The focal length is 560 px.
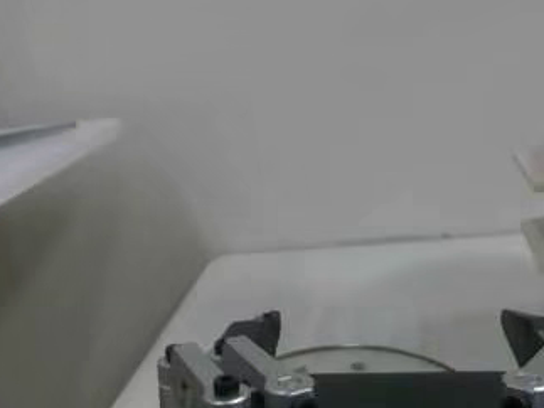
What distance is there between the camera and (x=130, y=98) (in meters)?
0.743

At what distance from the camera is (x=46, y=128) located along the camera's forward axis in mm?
641

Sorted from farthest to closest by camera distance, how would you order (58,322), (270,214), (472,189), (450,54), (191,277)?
1. (58,322)
2. (191,277)
3. (270,214)
4. (472,189)
5. (450,54)

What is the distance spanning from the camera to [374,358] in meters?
0.500

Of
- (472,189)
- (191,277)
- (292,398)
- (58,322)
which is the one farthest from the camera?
(58,322)

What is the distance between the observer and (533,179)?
34.4 cm

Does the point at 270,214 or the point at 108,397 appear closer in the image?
the point at 270,214

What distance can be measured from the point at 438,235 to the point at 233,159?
0.959ft

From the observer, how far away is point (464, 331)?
1.707ft

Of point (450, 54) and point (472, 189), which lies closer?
point (450, 54)

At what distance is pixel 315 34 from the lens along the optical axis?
66.8 centimetres

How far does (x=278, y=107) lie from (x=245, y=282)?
22.3 cm

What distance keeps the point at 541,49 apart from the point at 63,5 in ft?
1.923

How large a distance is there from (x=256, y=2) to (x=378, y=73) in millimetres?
168

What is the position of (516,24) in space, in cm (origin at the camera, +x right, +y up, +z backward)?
(29.0, 21.4, -61.6)

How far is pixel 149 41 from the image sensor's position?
2.337 feet

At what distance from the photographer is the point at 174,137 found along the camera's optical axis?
0.751 m

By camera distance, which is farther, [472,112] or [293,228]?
[293,228]

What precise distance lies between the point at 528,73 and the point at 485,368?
369 millimetres

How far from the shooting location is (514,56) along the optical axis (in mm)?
629

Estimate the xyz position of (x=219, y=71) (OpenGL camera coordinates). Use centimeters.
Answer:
(-6.2, 16.5, -70.8)

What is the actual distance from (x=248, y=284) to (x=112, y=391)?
0.367 m

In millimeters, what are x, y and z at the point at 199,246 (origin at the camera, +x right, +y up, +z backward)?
(-97, -59, -801)
